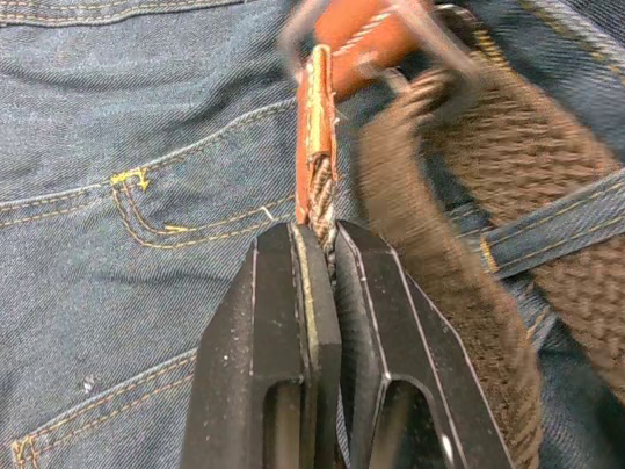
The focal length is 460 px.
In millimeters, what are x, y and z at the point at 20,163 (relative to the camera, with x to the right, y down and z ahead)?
(-123, -30, 184)

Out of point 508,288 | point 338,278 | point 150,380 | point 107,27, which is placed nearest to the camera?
point 338,278

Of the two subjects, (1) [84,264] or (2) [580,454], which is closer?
(2) [580,454]

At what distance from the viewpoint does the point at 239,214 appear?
159mm

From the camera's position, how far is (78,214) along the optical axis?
17.6 centimetres

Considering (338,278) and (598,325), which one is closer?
(338,278)

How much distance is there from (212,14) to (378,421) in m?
0.173

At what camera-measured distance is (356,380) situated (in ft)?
0.220

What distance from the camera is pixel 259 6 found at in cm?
17.6

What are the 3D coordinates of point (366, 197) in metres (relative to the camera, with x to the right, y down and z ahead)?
(0.014, -0.010, 0.122)

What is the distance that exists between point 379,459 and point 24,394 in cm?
16.1

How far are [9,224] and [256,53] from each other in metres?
0.122

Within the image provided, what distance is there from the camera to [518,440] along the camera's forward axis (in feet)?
0.322

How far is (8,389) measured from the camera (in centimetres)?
17.1

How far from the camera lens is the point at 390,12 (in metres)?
0.100

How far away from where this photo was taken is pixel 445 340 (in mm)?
66

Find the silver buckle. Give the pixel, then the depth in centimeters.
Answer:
(358, 5), 10.5 centimeters

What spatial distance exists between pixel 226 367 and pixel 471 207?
9.0 cm
